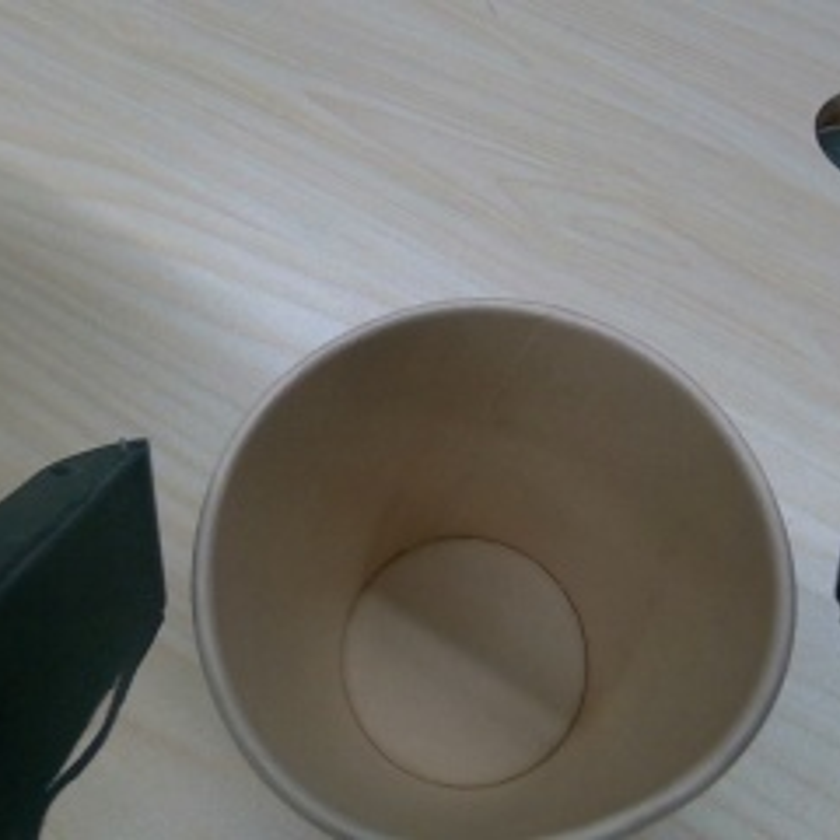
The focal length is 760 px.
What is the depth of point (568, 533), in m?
0.159
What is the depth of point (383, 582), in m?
0.176
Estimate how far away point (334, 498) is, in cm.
13.8
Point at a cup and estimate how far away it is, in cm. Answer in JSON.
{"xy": [495, 603], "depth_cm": 17.3}
